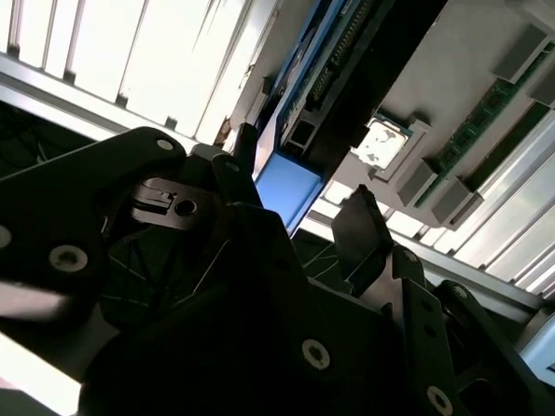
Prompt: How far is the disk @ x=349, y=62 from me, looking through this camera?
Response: About 115 mm.

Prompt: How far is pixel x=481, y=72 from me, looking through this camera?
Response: About 256 mm.

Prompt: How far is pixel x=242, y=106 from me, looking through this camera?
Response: About 271 mm.

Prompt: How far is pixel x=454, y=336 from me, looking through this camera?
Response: About 108 mm.

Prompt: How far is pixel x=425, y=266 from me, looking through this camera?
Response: About 361 mm.

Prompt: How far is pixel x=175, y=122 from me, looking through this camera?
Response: About 284 mm.

